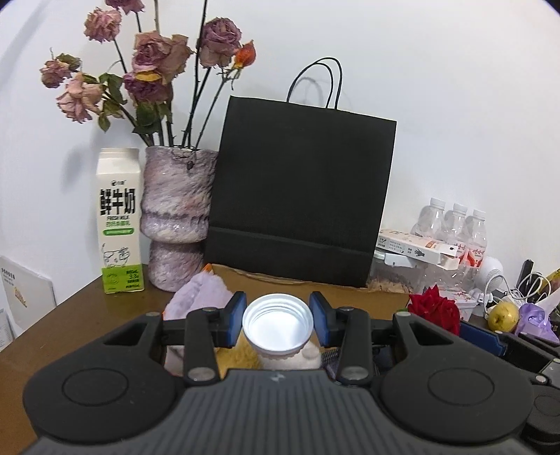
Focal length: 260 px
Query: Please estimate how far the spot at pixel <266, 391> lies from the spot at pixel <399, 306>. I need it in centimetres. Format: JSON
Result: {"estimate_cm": 38.9}
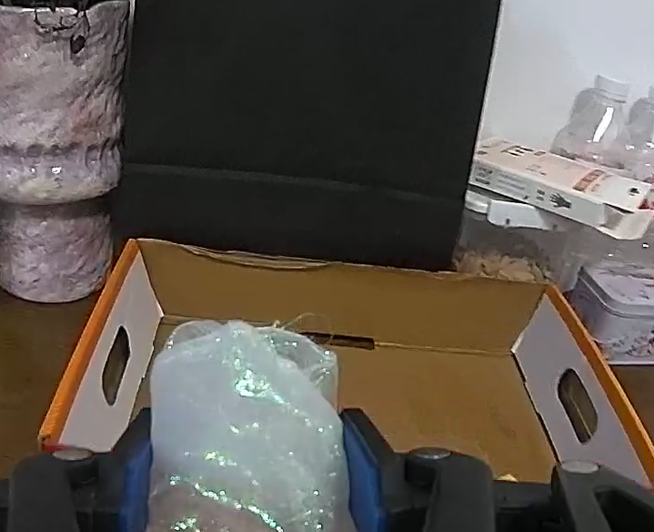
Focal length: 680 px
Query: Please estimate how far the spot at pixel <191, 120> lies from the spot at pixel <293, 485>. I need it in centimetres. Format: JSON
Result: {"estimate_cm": 38.2}
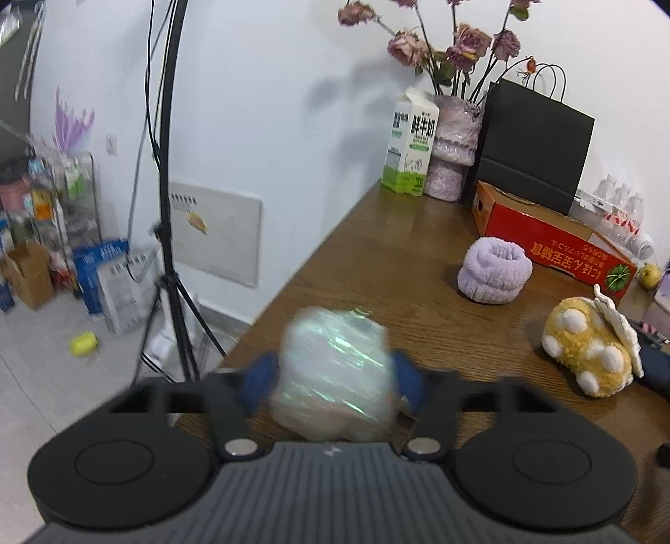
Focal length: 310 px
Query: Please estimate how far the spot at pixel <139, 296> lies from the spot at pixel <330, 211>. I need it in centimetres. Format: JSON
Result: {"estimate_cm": 88.2}
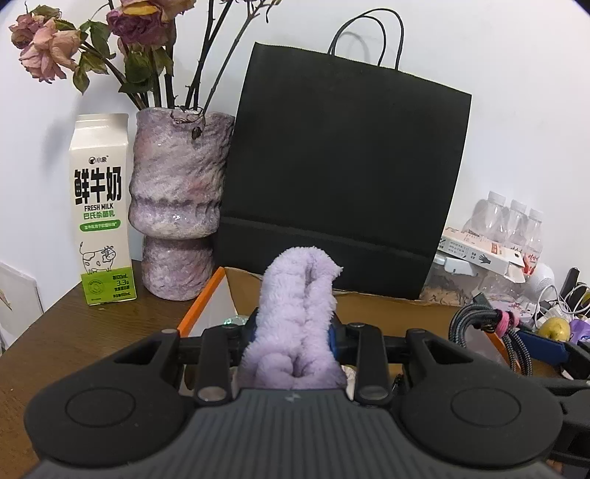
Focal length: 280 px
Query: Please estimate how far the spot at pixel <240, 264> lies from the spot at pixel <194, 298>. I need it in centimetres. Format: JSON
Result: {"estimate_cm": 9.8}
